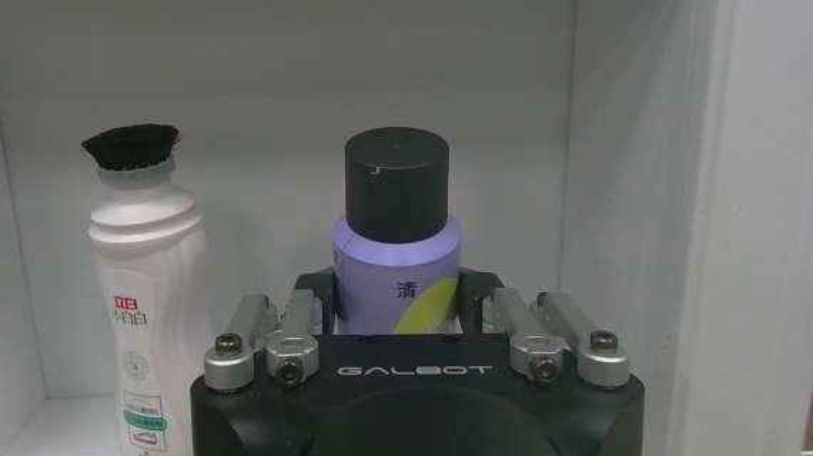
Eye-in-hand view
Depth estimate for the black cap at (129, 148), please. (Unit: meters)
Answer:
0.197 m
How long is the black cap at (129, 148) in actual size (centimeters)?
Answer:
3.0 cm
